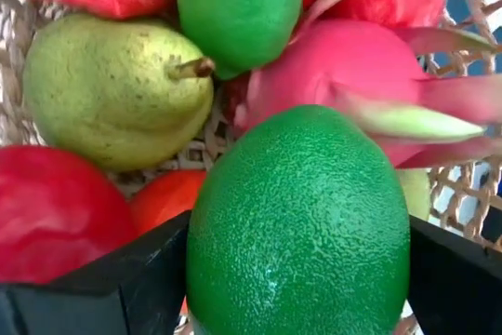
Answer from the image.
Which would be the incorrect pick if the instruction was 'take the one on the right in this view', the red apple seen at 35,219 or the pink dragon fruit seen at 352,70?
A) the pink dragon fruit
B) the red apple
B) the red apple
If this photo were printed as a transparency, would the green pear seen at 114,88 appear on the right or left when viewed face-up?
A) left
B) right
A) left
If I slice the image with a vertical cut through the gripper, which piece, right or left, would contain the green pear seen at 114,88?
A) right
B) left
B) left
To push the pink dragon fruit seen at 352,70 aside, should the gripper travel along the left or right part of the frame?
A) right
B) left
A) right
